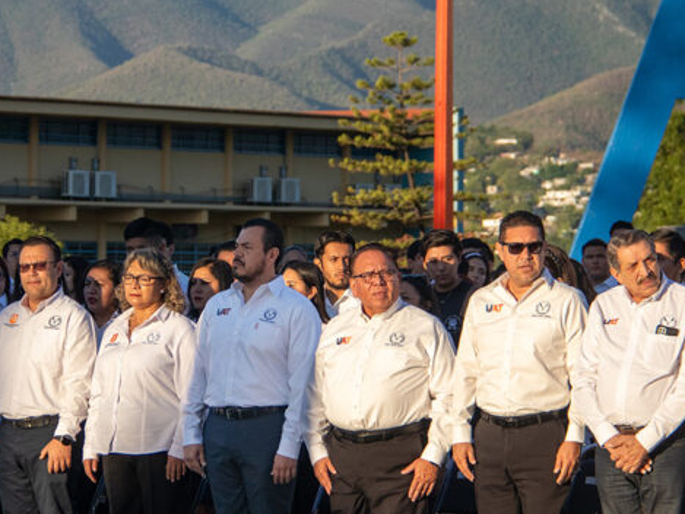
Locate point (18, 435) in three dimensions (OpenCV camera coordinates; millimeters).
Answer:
(-1775, 980, 7394)

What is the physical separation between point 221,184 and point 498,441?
40.5 metres

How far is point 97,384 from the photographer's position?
7302mm

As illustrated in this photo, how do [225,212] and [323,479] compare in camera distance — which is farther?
[225,212]

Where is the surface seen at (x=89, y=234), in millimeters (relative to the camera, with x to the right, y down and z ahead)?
(-8388, -755, 45056)

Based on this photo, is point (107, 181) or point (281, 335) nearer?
point (281, 335)

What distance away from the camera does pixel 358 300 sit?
7132 mm

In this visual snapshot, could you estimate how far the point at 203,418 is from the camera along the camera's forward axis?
7221 mm

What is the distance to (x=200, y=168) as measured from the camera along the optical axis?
46471 millimetres

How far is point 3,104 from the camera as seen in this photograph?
41.5 metres

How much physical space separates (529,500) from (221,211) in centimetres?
3991

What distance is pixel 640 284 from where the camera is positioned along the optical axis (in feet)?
22.1

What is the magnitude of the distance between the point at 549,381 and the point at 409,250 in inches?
189

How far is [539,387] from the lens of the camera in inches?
266

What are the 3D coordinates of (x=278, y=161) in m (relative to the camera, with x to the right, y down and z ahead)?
(-2.25, -3.35, 47.90)

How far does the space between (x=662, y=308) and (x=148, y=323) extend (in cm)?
267

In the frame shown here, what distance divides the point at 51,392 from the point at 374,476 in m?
1.90

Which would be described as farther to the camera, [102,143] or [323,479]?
[102,143]

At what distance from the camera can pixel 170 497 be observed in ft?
23.7

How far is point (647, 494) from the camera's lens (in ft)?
21.7

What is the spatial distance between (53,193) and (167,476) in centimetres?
3760
